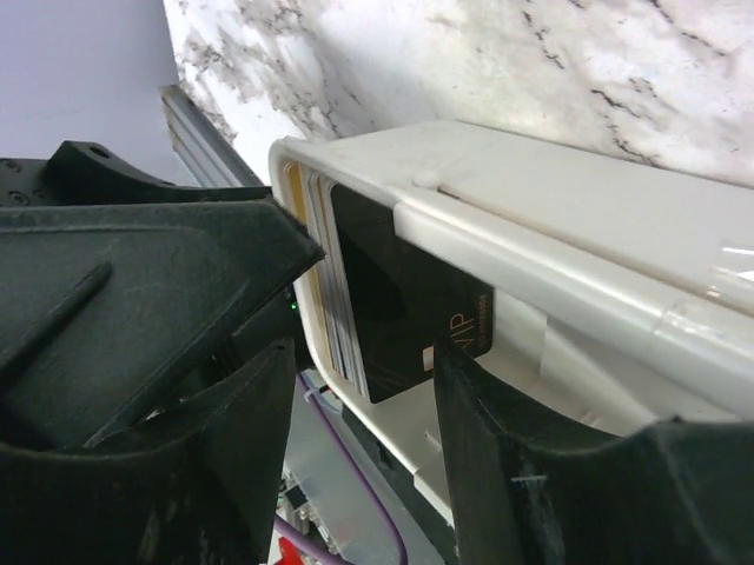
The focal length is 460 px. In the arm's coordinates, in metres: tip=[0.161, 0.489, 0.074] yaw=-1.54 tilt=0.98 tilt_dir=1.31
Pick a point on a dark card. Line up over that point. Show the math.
Dark card: at (412, 299)
Going straight down, the gripper lands at: (403, 326)
Gap right in the picture ≈ -0.001 m
Gap up in the picture ≈ 0.008 m
Picture right, in the arm's axes = (cos(yaw), sin(yaw)) = (cos(-1.54), sin(-1.54)) = (0.031, -1.000)
Picture up, in the arm's axes = (-sin(yaw), cos(yaw)) = (1.000, 0.031)
Move = gap right · picture right + gap up · picture up = -0.001 · (0.031, -1.000) + 0.008 · (1.000, 0.031) = (0.008, 0.001) m
Goal = tip + move = (0.161, 0.489) + (0.008, 0.001) = (0.169, 0.490) m
Distance to move = √(0.008² + 0.001²) = 0.008 m
Lined up already (within 0.02 m)? 0.008 < 0.02, so yes
